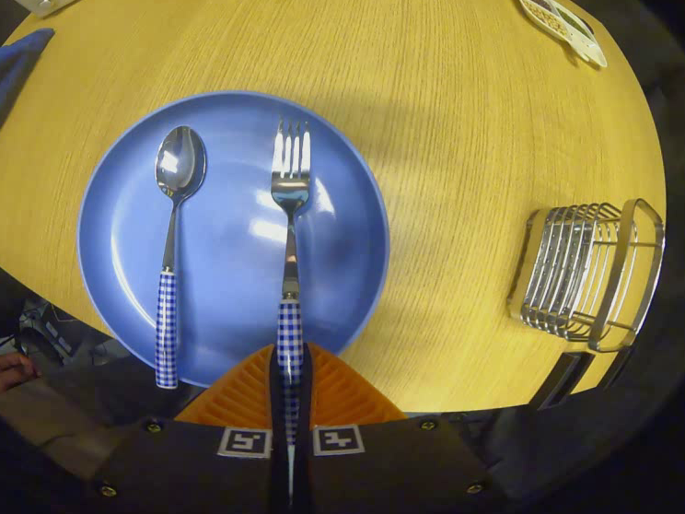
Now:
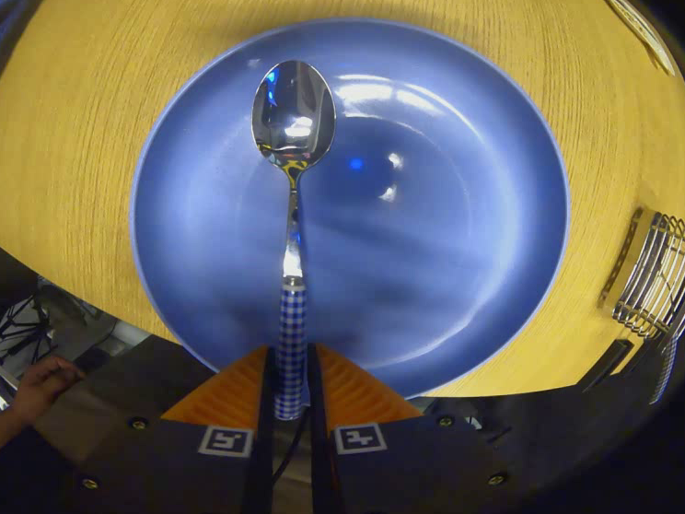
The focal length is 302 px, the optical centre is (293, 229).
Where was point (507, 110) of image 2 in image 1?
[332, 140]
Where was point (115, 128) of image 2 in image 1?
[82, 172]
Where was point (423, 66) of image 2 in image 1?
[268, 120]
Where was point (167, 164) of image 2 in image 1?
[106, 194]
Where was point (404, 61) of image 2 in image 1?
[255, 118]
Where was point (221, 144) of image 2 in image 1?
[140, 183]
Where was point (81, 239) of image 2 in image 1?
[52, 251]
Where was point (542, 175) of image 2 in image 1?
[369, 185]
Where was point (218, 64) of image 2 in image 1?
[136, 131]
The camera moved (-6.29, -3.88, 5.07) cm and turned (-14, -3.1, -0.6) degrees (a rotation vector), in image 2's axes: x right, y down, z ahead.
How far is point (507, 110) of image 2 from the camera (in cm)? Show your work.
Match in image 1: (332, 140)
Lens distortion: too large to triangulate
Depth by eye ≈ 10.0 cm
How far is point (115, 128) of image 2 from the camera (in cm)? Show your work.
Match in image 1: (82, 172)
Lens distortion: too large to triangulate
Depth by eye ≈ 14.5 cm
